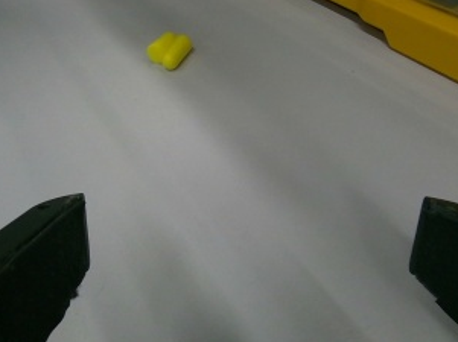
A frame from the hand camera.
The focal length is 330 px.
**Is the yellow organiser at pixel (x=445, y=37) most distant from the left or right edge of the photo? Format: JSON**
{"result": "left"}

**After spinning the image half a turn, is the yellow organiser at pixel (x=445, y=37) on the left-hand side? Format: JSON**
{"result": "yes"}

